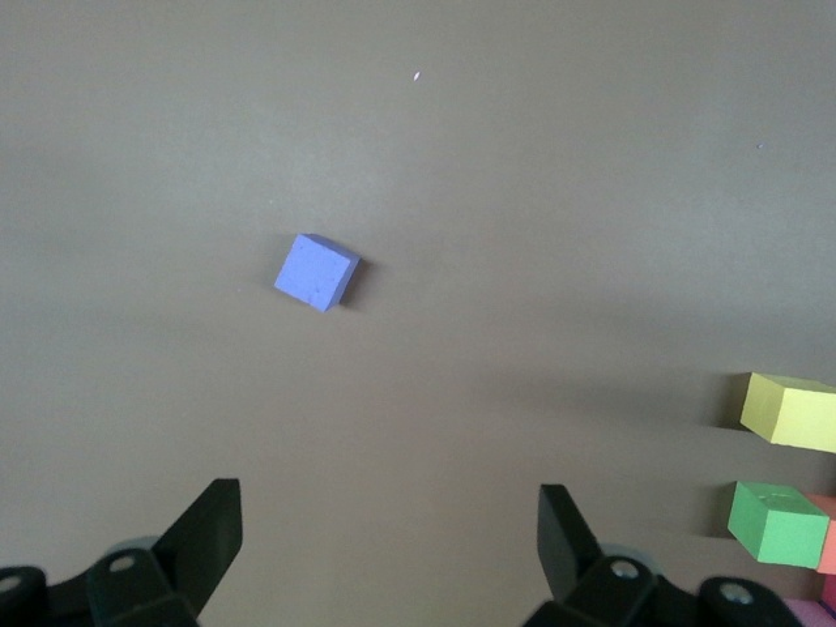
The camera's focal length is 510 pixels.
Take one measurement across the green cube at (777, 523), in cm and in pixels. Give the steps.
True span ≈ 8.8 cm
Opposite edges: (769, 563), (786, 486)
Span in pixels = √((786 - 769)² + (563 - 486)²) = 79 px
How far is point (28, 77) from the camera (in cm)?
56.4
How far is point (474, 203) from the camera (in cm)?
54.8
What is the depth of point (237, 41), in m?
0.540
